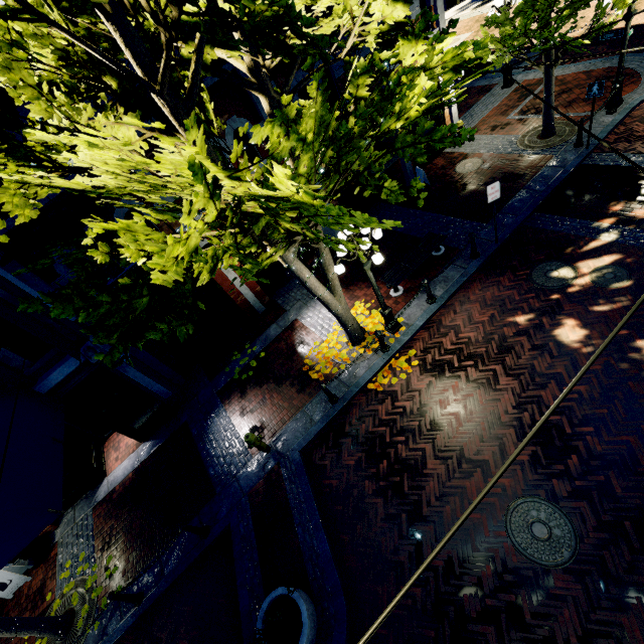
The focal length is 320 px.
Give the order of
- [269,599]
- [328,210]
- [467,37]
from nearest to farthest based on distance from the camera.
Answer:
[328,210]
[269,599]
[467,37]

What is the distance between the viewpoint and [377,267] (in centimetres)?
1138

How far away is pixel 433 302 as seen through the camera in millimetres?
9250

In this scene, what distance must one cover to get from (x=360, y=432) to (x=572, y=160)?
11.0 m

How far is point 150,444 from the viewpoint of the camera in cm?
1070

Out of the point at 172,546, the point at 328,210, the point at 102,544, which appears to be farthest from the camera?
the point at 102,544

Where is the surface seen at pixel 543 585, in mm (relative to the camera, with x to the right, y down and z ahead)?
(3505, 4156, 5086)

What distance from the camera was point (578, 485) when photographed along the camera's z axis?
5641 millimetres

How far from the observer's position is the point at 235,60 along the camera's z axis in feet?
19.7

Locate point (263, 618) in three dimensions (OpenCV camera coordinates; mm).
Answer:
(-1071, 5392, 5859)

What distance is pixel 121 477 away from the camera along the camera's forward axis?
10328 millimetres

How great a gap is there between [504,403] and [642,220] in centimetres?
620

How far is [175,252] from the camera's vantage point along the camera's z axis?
2.92m

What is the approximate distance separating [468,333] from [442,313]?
101 centimetres

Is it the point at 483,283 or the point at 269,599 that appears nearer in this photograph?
the point at 269,599

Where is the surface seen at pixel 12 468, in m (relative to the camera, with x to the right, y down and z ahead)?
(-6.06, 2.87, 6.31)

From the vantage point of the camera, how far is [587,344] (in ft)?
23.0

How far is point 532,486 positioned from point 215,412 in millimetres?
8511

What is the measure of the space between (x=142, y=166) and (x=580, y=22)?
81.2 ft

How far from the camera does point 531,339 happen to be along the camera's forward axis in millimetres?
7578

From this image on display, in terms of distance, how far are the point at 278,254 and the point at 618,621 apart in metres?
7.87

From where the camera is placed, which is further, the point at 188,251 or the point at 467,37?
the point at 467,37

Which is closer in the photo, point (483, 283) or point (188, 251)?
point (188, 251)
